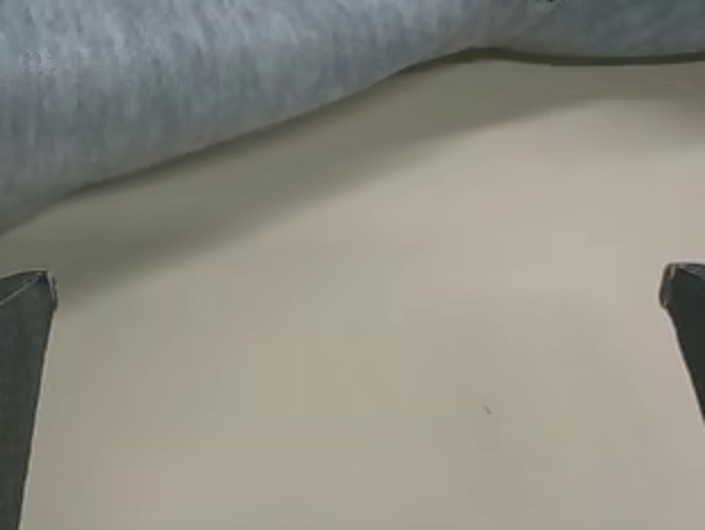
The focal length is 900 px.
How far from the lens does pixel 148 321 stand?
151 millimetres

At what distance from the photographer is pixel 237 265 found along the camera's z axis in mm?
158

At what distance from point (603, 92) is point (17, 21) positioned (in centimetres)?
11.3

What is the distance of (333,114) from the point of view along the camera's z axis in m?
0.18

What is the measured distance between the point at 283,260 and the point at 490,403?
4.6 cm

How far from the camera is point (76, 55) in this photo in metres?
0.14

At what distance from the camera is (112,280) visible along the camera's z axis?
155 mm

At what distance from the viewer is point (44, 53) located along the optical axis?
13.4cm

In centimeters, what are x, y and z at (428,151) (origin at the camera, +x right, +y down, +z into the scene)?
(1.4, -2.2, 17.4)

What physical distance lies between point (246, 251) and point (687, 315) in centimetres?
8.1

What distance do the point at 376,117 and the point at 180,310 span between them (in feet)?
0.19

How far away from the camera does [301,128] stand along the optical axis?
0.18 metres

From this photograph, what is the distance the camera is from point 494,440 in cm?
12.8

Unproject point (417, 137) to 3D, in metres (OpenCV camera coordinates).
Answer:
(0.012, -0.025, 0.176)

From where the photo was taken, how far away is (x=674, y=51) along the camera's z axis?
0.18m

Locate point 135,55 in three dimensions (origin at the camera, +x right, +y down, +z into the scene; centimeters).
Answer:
(-3.5, -3.3, 13.9)
